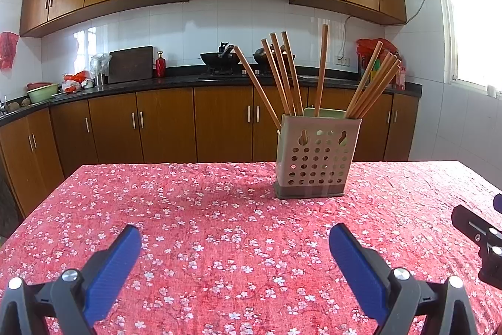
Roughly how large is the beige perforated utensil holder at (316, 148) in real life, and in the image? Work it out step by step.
Actual size ≈ 15.2 cm
Edge pixels: (313, 197), (321, 109)
Size in the image = sqrt((321 - 313)^2 + (197 - 109)^2) = 88 px
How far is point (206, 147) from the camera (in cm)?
151.9
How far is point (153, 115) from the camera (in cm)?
138.9
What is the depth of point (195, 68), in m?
1.79
